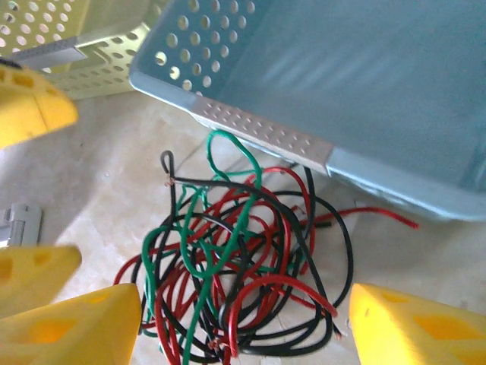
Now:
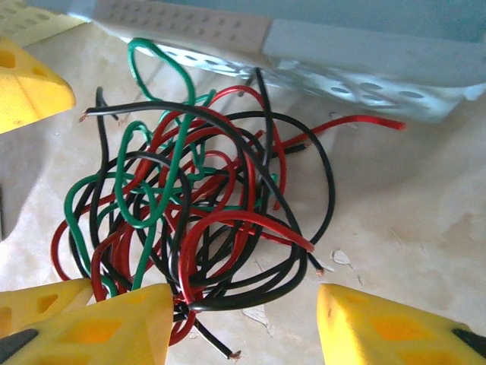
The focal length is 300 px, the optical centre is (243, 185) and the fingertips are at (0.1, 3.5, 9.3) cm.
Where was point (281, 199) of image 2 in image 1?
[313, 268]
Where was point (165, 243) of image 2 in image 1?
[217, 294]
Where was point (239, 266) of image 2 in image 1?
[267, 321]
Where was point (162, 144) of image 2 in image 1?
[220, 209]
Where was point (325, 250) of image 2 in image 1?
[341, 316]
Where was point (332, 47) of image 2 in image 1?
[378, 174]
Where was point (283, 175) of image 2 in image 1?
[312, 245]
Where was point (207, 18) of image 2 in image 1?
[285, 133]
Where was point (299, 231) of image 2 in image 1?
[326, 297]
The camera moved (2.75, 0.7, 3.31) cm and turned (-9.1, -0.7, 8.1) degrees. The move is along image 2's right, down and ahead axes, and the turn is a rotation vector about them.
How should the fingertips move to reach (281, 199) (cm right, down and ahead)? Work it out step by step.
Match in image 1: (313, 268)
Lens distortion: small
With the camera's turn undone = (313, 268) rotated by (9.1, 0.7, -8.1) degrees = (322, 208)
Parallax in x = 322 - 281 = 41 px
Pixels from centre = 322 - 243 = 79 px
Depth = (focal length * move right - pixels from centre * move ahead) / parallax = (300 * 2.75 - 79 * 3.31) / 41 = (825 - 261.49) / 41 = 563.51 / 41 = 13.7 cm
Right of the camera = (x - centre x) * depth / focal length = (281 - 243) * 13.7 / 300 = 1.7 cm
Down from the camera = (y - centre y) * depth / focal length = (199 - 185) * 13.7 / 300 = 0.6 cm
From the fingertips = (right, down, depth) - fingertips = (1.7, 0.6, 13.7) - (0.1, 3.5, 9.3) = (1.6, -2.9, 4.4) cm
Between the fingers? no
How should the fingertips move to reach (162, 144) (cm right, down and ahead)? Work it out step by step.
Match in image 1: (220, 209)
Lens distortion: small
With the camera's turn undone = (220, 209) rotated by (9.1, 0.7, -8.1) degrees = (224, 164)
Parallax in x = 224 - 162 = 62 px
Pixels from centre = 224 - 243 = -19 px
Depth = (focal length * move right - pixels from centre * move ahead) / parallax = (300 * 2.75 - (-19) * 3.31) / 62 = (825 - (-62.89)) / 62 = 887.89 / 62 = 14.3 cm
Right of the camera = (x - centre x) * depth / focal length = (162 - 243) * 14.3 / 300 = -3.9 cm
Down from the camera = (y - centre y) * depth / focal length = (144 - 185) * 14.3 / 300 = -2.0 cm
From the fingertips = (right, down, depth) - fingertips = (-3.9, -2.0, 14.3) - (0.1, 3.5, 9.3) = (-4.0, -5.5, 5.0) cm
Between the fingers? no
